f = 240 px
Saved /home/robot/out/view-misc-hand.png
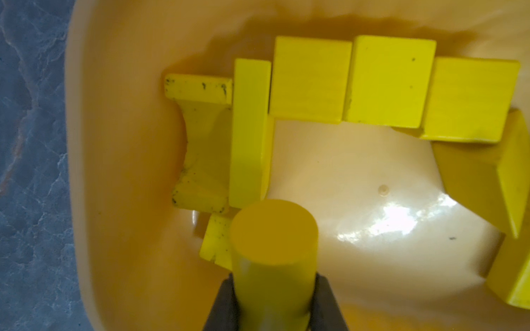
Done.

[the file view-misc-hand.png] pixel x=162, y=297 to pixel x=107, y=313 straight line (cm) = 2.7
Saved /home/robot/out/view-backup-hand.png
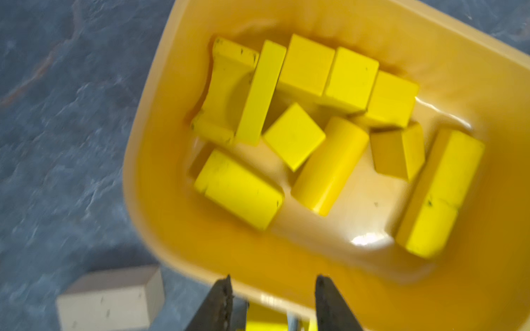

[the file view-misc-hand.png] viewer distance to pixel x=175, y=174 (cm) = 12.2
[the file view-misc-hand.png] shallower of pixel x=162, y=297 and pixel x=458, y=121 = pixel x=458, y=121
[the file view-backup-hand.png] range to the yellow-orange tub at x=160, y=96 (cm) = 12.3
